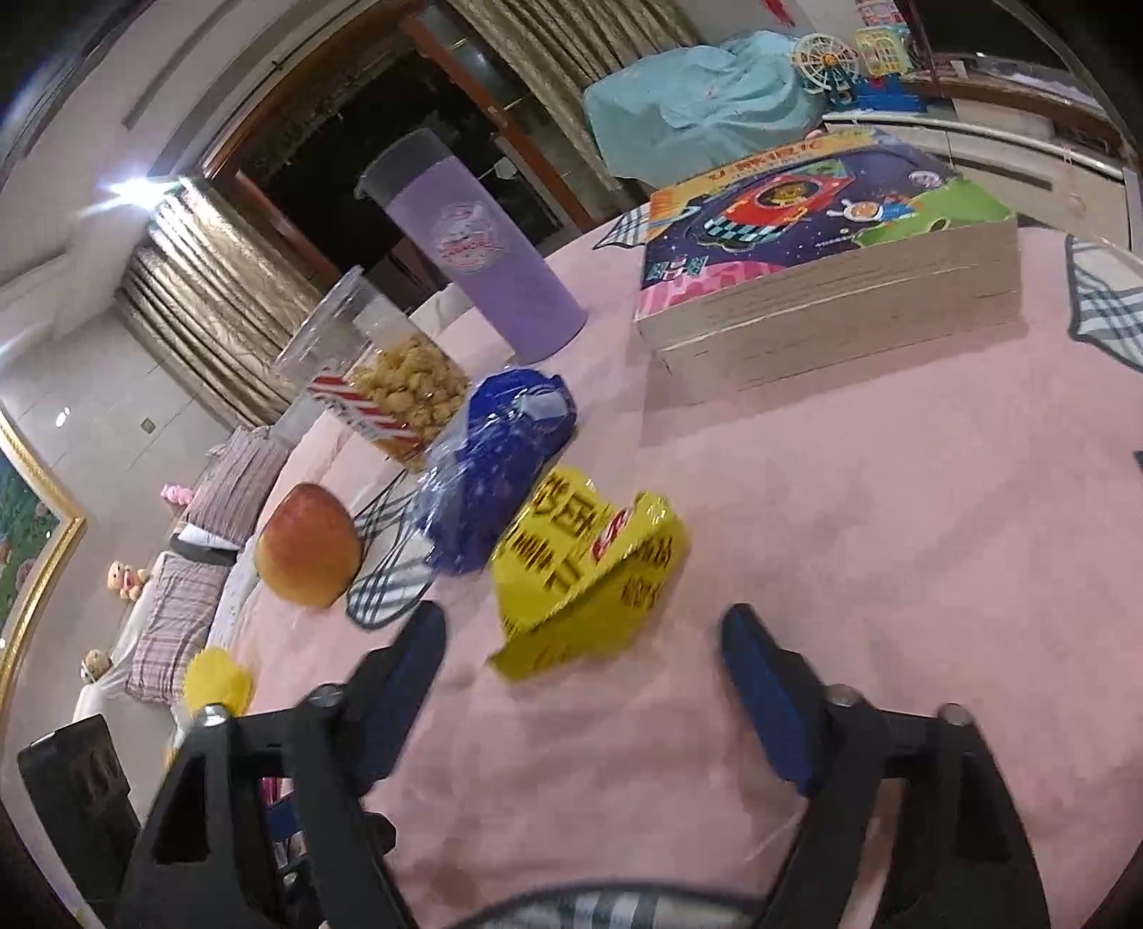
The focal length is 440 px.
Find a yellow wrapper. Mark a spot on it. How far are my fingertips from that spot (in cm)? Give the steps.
Where the fingertips would meet: at (584, 611), depth ≈ 12.9 cm
Yellow wrapper: at (581, 569), depth ≈ 11.1 cm
Forward = object depth − fingertip depth = 11.1 − 12.9 = -1.8 cm
Right of the fingertips ≈ -0.1 cm
Down from the fingertips ≈ -1.6 cm
Straight-line distance = √(forward² + right² + down²) = √((-1.8)² + (-0.1)² + (-1.6)²) = 2.4 cm
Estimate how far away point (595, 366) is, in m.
0.258
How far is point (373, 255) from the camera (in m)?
2.781
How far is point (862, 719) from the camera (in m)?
0.062
